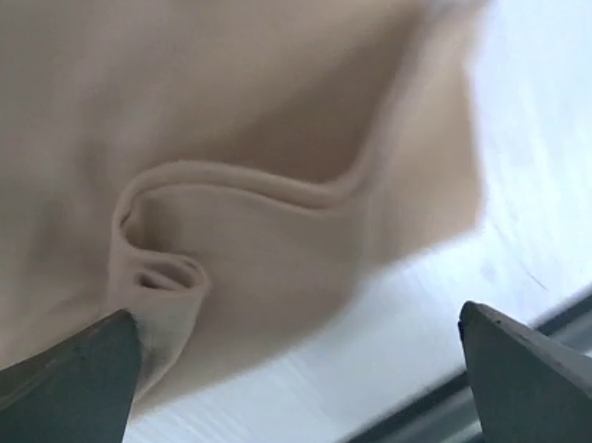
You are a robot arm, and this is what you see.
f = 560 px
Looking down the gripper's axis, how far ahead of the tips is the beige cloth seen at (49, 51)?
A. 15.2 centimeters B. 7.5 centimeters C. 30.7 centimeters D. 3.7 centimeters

D

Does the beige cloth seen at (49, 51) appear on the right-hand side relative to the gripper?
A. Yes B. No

B

